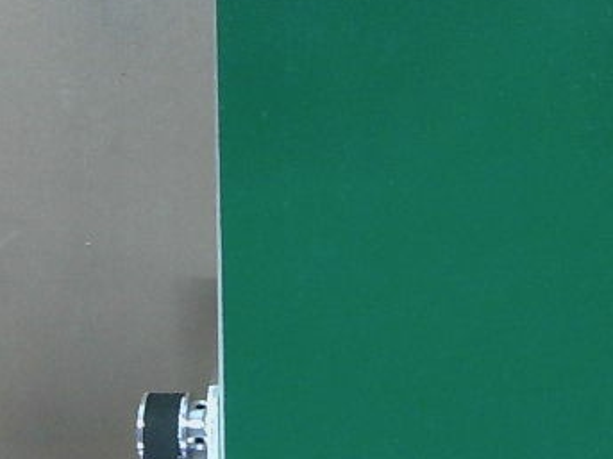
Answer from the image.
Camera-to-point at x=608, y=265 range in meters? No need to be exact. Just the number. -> 0.21
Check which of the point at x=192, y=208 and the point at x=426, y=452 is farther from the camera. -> point at x=192, y=208
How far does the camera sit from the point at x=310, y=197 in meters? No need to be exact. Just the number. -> 0.21
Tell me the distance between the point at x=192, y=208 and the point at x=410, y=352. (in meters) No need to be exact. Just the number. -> 0.10
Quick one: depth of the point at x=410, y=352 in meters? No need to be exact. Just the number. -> 0.21
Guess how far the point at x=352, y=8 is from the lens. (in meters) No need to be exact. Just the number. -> 0.20
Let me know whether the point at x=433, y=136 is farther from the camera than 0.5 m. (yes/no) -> No.
